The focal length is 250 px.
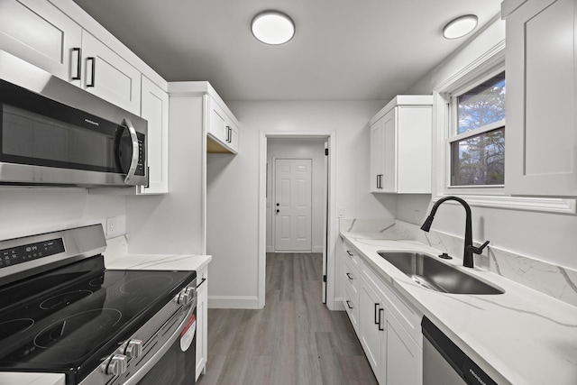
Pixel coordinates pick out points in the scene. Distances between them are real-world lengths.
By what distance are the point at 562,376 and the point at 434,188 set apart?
1.70 m

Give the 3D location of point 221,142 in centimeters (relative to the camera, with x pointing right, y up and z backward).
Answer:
(-59, 44, -222)

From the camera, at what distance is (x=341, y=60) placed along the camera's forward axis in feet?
6.91

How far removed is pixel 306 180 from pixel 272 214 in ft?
3.44

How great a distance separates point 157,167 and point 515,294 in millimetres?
2133

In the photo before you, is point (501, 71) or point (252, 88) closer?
point (501, 71)

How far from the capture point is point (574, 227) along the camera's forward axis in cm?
110

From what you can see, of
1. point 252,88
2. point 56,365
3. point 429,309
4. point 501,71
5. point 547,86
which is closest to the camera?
point 56,365

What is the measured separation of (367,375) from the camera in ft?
6.21

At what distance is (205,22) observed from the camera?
64.1 inches

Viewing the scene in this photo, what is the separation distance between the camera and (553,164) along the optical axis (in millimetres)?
793

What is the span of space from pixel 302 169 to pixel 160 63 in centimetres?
372

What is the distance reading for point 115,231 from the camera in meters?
1.81

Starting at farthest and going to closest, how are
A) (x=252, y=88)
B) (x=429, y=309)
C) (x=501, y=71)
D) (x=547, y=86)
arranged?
(x=252, y=88)
(x=501, y=71)
(x=429, y=309)
(x=547, y=86)

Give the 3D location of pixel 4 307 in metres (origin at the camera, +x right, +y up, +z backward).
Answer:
(-1.12, -0.45, -1.00)

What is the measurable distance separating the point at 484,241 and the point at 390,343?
88 centimetres

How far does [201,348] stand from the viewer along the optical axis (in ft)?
5.92

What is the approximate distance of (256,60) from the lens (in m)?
2.12

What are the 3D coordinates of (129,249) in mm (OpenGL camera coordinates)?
(-1187, -424, -1899)

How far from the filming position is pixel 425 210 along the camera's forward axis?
2.35 m

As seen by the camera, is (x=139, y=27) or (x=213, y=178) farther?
(x=213, y=178)

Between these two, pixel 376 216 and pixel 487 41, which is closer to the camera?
pixel 487 41

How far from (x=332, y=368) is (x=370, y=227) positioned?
150 cm
